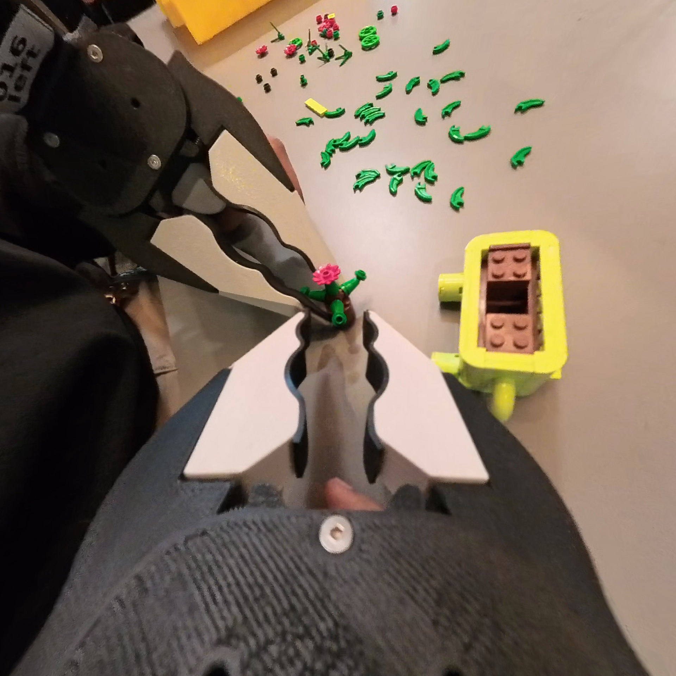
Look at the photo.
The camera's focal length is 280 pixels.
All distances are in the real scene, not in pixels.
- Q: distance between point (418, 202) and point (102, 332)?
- 24.2 centimetres
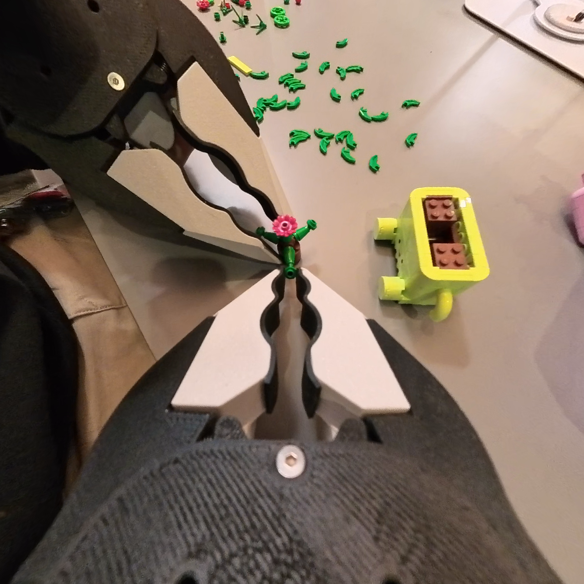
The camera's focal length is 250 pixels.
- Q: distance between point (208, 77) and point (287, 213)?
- 7.5 centimetres
